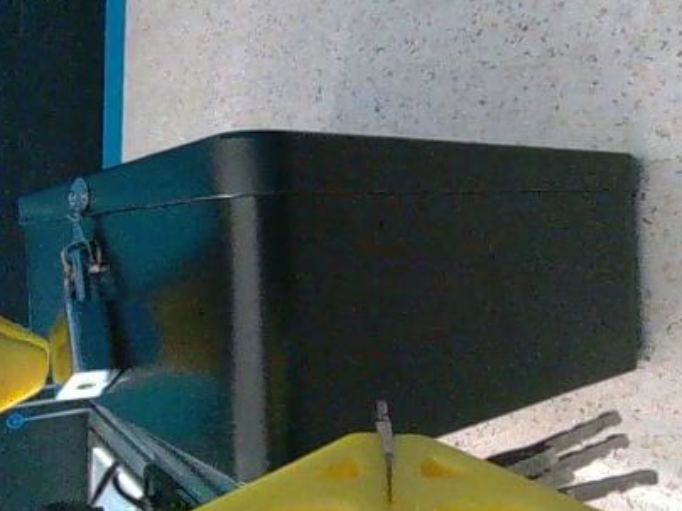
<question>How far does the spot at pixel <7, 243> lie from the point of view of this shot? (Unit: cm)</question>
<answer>approximately 79.4 cm</answer>
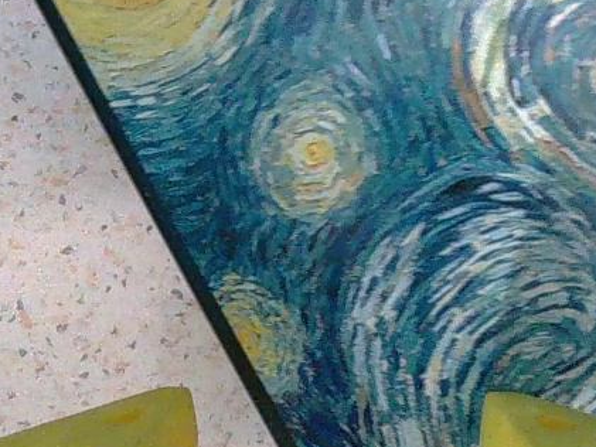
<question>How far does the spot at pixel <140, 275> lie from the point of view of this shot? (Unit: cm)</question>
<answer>approximately 17.5 cm</answer>
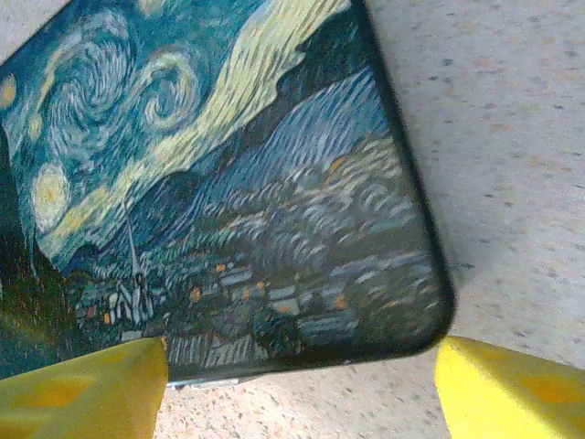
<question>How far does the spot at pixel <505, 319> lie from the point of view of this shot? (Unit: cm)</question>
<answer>approximately 15.0 cm</answer>
